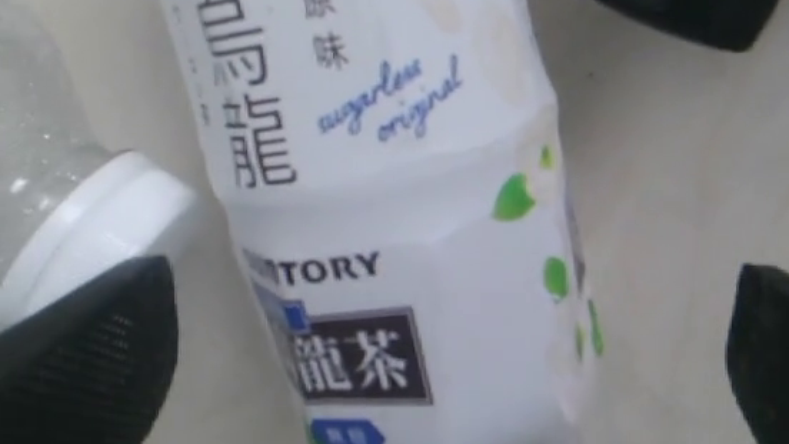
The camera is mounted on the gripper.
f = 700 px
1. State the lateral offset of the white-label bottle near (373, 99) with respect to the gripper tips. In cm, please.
1.3 centimetres left.
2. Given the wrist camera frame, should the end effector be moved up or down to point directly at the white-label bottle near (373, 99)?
Up.
